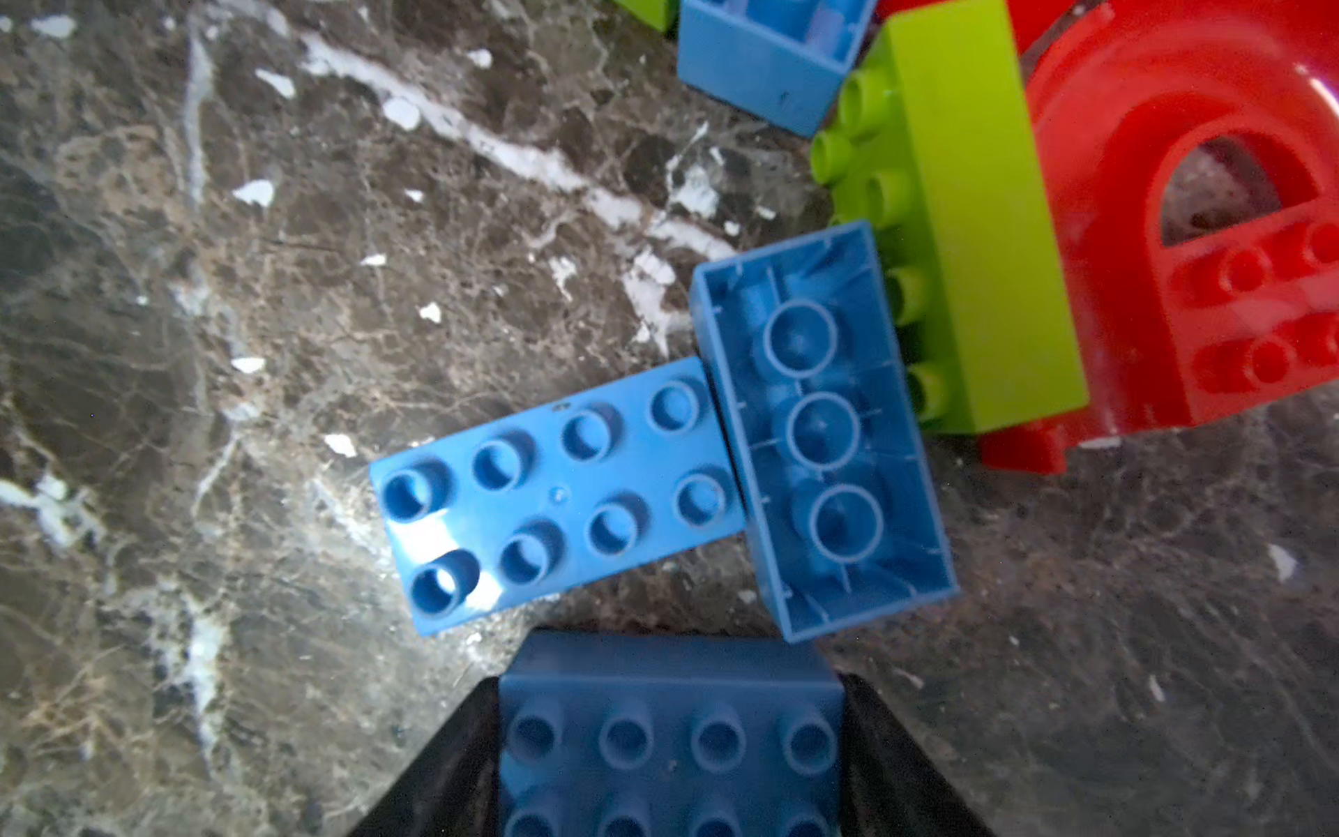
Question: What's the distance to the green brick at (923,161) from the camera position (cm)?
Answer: Roughly 7.5 cm

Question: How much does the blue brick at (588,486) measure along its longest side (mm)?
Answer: Roughly 62 mm

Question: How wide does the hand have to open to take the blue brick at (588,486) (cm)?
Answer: Roughly 3.1 cm

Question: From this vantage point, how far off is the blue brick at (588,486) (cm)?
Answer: Roughly 8.6 cm

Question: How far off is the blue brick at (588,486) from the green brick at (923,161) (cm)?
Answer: Roughly 7.5 cm

